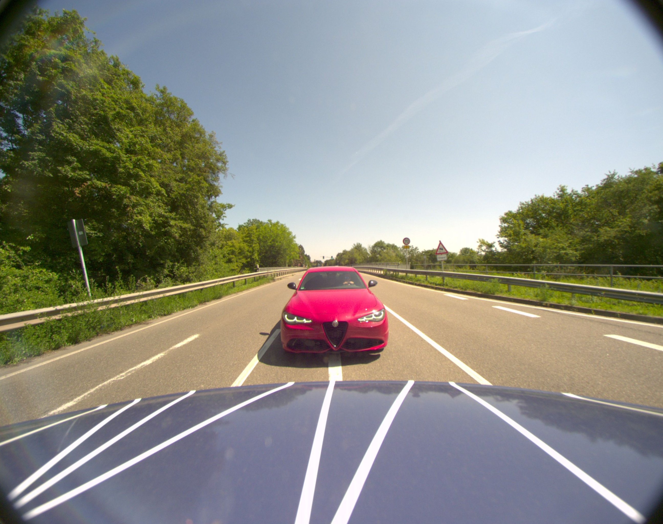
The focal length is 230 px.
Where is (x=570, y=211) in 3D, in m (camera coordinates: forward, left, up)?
(26.22, -26.76, 5.93)

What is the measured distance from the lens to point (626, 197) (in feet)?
61.2

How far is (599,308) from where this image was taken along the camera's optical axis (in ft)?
21.1

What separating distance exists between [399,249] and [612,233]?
2235 inches

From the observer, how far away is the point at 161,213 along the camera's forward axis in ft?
32.6

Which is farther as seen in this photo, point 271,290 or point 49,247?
point 271,290

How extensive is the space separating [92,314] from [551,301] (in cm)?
1281

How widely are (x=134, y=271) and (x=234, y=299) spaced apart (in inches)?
293

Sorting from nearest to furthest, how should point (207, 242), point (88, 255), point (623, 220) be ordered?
point (88, 255) < point (207, 242) < point (623, 220)

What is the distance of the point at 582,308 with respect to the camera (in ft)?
22.4

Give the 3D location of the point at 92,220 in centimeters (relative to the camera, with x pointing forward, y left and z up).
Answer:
(874, 903, 163)

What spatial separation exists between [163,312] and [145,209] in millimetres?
3673

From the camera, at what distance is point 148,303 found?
22.8 ft

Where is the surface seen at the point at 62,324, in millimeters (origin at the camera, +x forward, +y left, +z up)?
(4712, 5480, -1208)

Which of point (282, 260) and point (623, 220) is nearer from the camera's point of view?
point (623, 220)

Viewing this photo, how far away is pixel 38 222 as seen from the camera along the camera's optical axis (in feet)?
25.4

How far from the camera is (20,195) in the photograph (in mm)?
7360

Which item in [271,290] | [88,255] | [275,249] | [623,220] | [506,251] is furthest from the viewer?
[275,249]

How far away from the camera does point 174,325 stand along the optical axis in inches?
267

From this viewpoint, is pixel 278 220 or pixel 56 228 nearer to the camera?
pixel 56 228

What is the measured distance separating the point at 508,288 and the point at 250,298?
11445 millimetres

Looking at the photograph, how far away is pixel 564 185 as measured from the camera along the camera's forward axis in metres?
26.0

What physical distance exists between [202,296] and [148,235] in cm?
417
